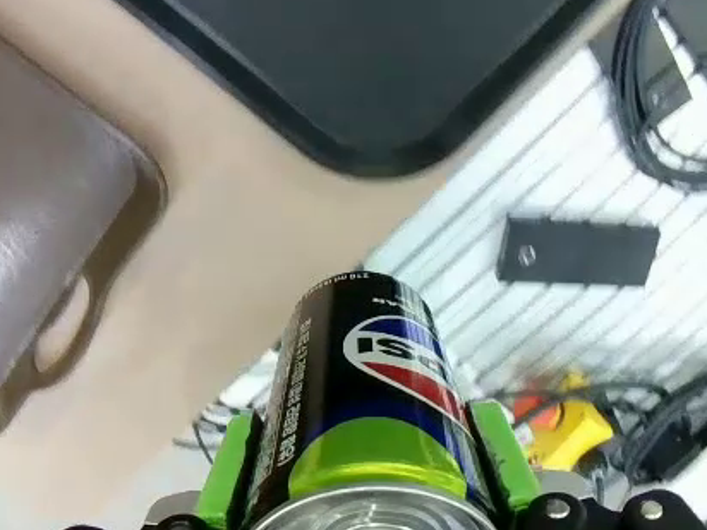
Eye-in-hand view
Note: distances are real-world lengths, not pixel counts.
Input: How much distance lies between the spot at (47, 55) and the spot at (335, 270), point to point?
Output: 20.8 cm
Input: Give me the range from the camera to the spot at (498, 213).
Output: 52.5 cm
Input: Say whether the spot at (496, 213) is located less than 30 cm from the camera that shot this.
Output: No
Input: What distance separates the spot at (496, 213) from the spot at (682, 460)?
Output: 40.3 cm
